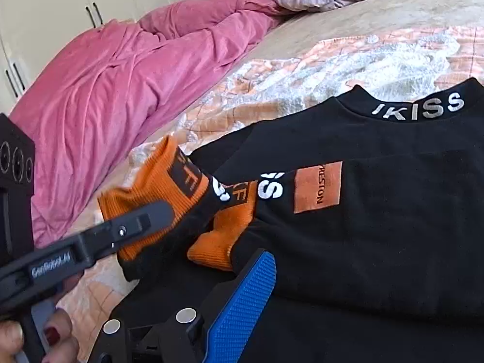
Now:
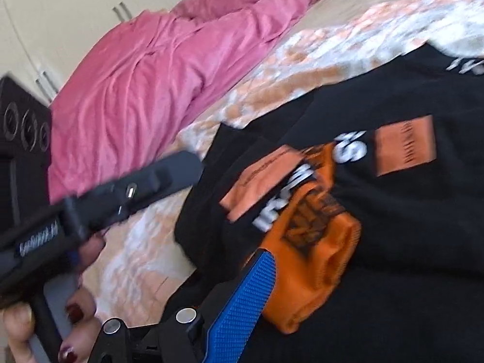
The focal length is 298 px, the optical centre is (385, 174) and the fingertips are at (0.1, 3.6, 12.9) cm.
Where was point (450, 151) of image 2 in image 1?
[355, 196]
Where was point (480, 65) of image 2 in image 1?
[402, 111]
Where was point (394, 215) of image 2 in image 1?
[299, 252]
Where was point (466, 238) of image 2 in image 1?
[359, 278]
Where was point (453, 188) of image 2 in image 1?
[354, 231]
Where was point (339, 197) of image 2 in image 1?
[257, 233]
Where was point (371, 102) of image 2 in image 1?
[299, 142]
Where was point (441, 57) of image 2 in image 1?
[369, 101]
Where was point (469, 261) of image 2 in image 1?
[360, 300]
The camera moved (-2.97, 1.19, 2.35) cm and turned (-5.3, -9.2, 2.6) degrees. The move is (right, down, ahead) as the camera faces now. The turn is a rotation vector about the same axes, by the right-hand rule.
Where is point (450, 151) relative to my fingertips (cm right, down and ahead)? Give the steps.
Same point in image 1: (355, 196)
Lens distortion: small
Corrected for the turn = (355, 196) rotated by (5.3, 9.2, -2.6) degrees = (403, 169)
Disparity in x = 403 − 450 = -47 px
Pixels from centre = 403 − 385 = 18 px
Depth = (focal length × move right − pixels from centre × move ahead) ÷ disparity = (298 × (-2.97) − 18 × 2.35) ÷ (-47) = (-885.06 − 42.3) ÷ (-47) = -927.36 ÷ (-47) = 19.7 cm
Right of the camera = (x − centre x) × depth ÷ focal length = (450 − 385) × 19.7 ÷ 298 = 4.3 cm
Down from the camera = (y − centre y) × depth ÷ focal length = (151 − 174) × 19.7 ÷ 298 = -1.5 cm
Offset = (right, down, depth) − fingertips = (4.3, -1.5, 19.7) − (0.1, 3.6, 12.9) = (4.2, -5.1, 6.8) cm
Would closing now pinch that exact spot? no
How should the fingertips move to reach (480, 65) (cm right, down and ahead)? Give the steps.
Same point in image 1: (402, 111)
Lens distortion: too large to triangulate
Depth ≈ 25.8 cm
Right of the camera ≈ 9.0 cm
Down from the camera ≈ -10.2 cm
Offset = (right, down, depth) − fingertips = (9.0, -10.2, 25.8) − (0.1, 3.6, 12.9) = (8.9, -13.8, 12.9) cm
Would closing now pinch that exact spot? no
